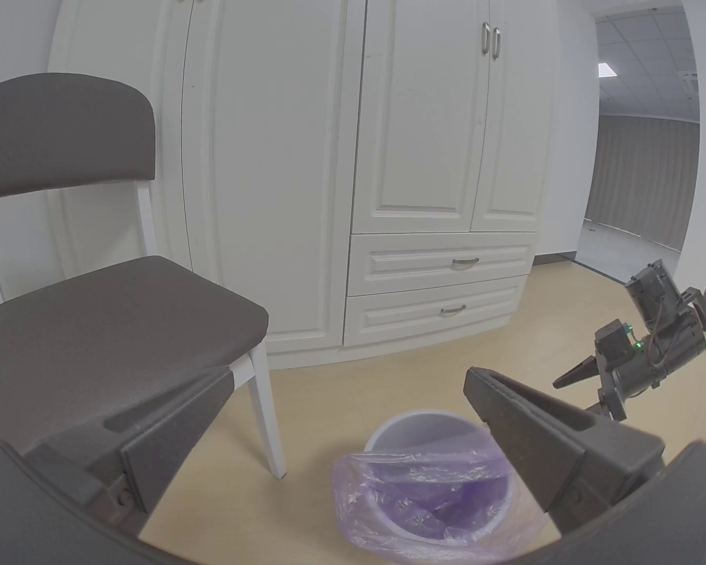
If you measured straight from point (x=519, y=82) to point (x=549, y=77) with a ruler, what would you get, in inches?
7.7
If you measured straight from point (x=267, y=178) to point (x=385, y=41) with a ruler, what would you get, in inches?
17.4
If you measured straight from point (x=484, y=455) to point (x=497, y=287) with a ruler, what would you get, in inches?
29.6
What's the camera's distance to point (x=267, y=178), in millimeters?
521
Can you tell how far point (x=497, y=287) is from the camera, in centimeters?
91.9
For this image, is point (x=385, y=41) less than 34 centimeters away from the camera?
no
